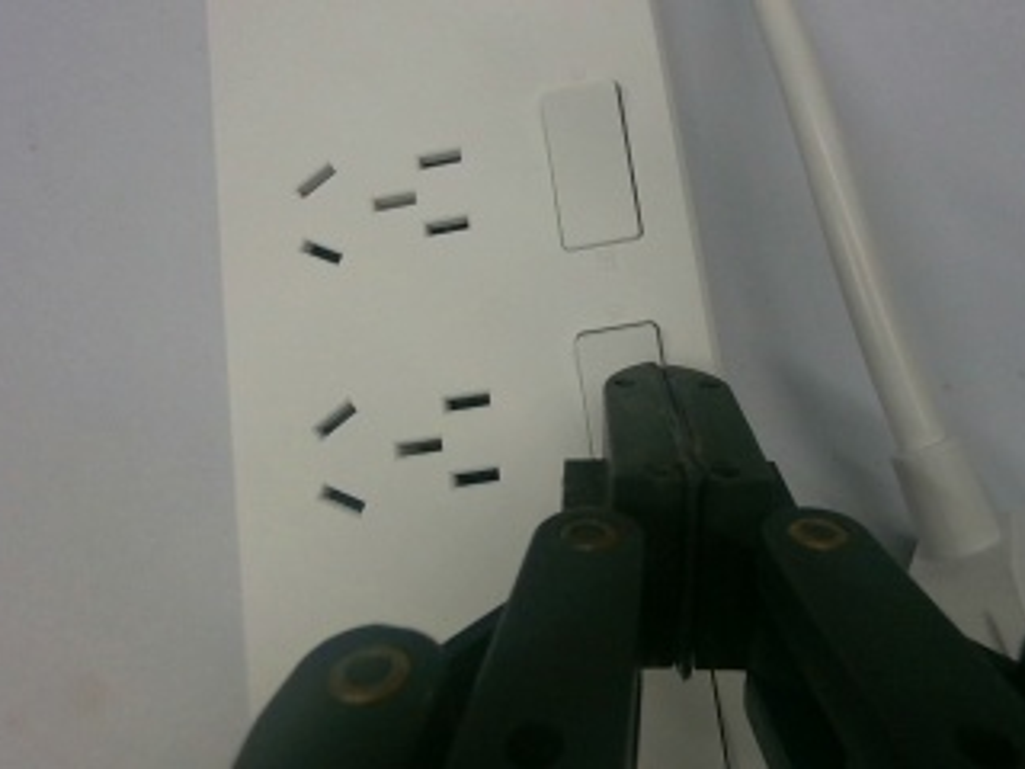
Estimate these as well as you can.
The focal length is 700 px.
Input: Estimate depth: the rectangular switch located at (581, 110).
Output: 0.121 m
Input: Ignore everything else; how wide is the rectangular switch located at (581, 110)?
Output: 0.013 m
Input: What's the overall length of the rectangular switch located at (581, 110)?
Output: 0.028 m
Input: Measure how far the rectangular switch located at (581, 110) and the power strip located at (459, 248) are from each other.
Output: 0.032 m
